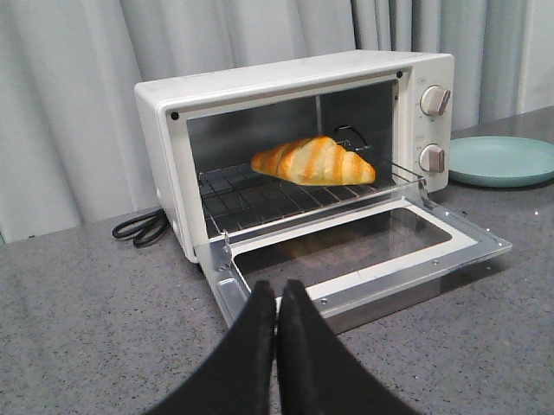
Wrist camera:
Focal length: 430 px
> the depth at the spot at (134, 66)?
62.2 cm.
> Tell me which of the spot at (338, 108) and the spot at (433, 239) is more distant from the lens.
The spot at (338, 108).
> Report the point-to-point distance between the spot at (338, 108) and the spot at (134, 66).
30.7 cm.
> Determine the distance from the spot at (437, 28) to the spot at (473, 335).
66.3 cm.
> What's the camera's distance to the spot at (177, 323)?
41.7 cm.
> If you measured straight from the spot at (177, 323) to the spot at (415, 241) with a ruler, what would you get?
28.2 cm.
